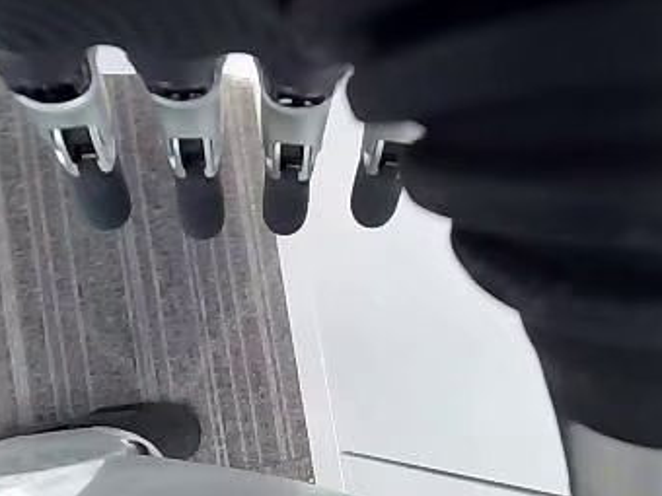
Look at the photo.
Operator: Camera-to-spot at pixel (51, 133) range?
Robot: Approximately 6 inches.
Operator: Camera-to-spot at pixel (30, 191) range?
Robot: Approximately 22 inches.
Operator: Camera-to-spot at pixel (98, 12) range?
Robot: Approximately 3 inches.
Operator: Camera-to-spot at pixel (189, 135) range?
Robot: Approximately 6 inches.
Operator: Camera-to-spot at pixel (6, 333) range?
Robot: Approximately 21 inches.
